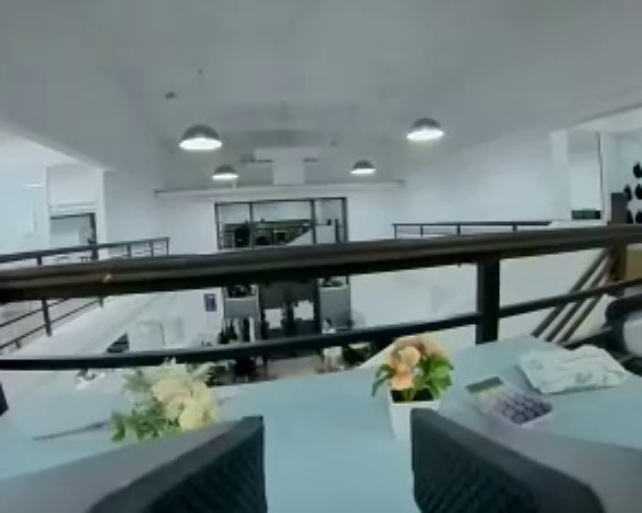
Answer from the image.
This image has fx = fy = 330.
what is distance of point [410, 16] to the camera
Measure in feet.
Roughly 9.9 feet

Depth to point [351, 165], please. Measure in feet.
Roughly 21.0 feet

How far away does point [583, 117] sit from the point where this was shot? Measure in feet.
Roughly 9.5 feet

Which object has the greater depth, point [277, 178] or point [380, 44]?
Point [277, 178]

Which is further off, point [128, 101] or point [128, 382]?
Point [128, 101]

